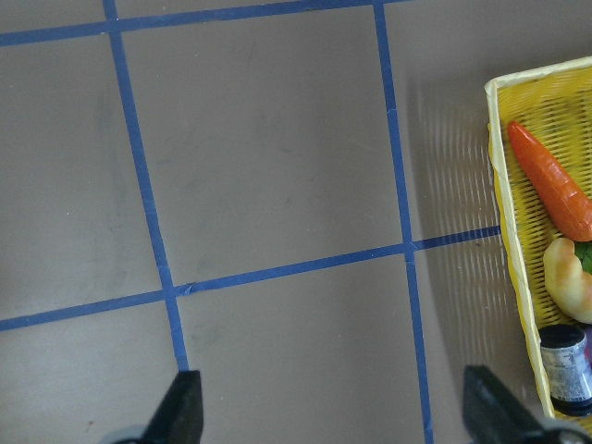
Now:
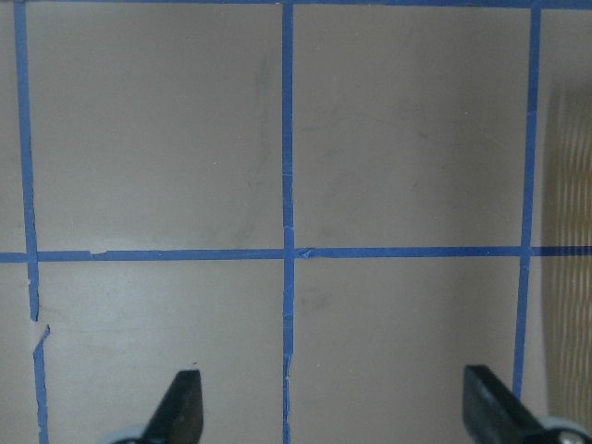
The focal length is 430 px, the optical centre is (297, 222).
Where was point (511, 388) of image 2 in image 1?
[418, 380]
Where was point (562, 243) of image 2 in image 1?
[443, 233]
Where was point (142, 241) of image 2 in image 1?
[5, 310]
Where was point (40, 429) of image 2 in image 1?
out of view
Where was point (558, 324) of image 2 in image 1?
[451, 310]
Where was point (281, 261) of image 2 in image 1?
[162, 302]
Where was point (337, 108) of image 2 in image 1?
[190, 136]
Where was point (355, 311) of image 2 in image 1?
[250, 337]
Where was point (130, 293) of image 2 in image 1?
[4, 366]
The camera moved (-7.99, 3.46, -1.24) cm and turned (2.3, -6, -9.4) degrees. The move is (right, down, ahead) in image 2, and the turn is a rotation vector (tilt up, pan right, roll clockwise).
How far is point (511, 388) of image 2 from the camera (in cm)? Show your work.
Match in image 1: (418, 380)
Lens distortion: small
Corrected for the turn = (418, 380) rotated by (-2.3, 6, 9.4) degrees = (440, 428)
Shift in x = 440 − 511 = -71 px
Pixels from centre = 440 − 297 = 143 px
Depth = (focal length × move right − pixels from centre × move ahead) ÷ shift = (430 × (-7.99) − 143 × (-1.24)) ÷ (-71) = (-3435.7 − (-177.32)) ÷ (-71) = -3258.38 ÷ (-71) = 45.9 cm
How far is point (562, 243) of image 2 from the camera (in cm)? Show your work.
Match in image 1: (443, 233)
Lens distortion: small
Corrected for the turn = (443, 233) rotated by (-2.3, 6, 9.4) degrees = (490, 280)
Shift in x = 490 − 562 = -72 px
Pixels from centre = 490 − 297 = 193 px
Depth = (focal length × move right − pixels from centre × move ahead) ÷ shift = (430 × (-7.99) − 193 × (-1.24)) ÷ (-72) = (-3435.7 − (-239.32)) ÷ (-72) = -3196.38 ÷ (-72) = 44.4 cm
